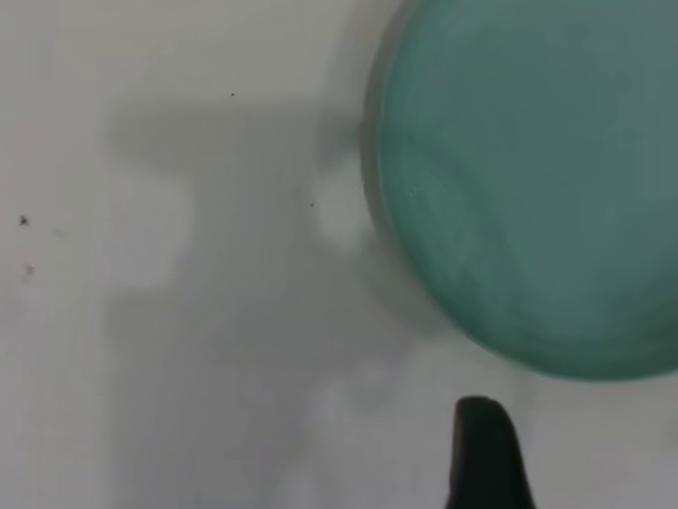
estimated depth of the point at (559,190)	35.2 cm.
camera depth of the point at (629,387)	36.7 cm.
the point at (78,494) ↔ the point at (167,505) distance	3.9 cm.
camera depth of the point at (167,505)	35.4 cm.
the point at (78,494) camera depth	35.0 cm.
